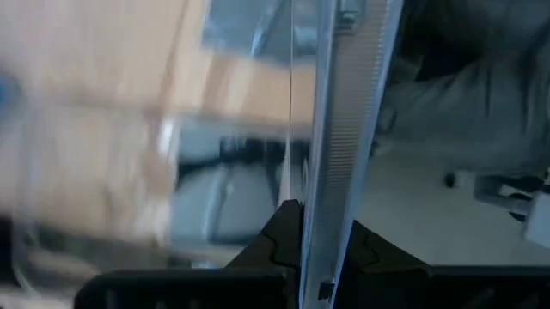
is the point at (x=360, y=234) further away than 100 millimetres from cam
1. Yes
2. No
2. No
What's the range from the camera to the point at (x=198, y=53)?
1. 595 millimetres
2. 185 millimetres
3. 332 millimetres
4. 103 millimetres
3. 332 millimetres
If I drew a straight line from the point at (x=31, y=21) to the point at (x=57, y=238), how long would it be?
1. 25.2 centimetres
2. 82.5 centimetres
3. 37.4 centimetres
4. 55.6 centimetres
1. 25.2 centimetres
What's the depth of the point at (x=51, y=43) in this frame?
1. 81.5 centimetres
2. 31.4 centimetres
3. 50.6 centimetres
2. 31.4 centimetres
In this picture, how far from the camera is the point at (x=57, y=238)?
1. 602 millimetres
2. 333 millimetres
2. 333 millimetres
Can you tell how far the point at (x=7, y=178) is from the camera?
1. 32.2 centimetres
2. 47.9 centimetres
1. 32.2 centimetres
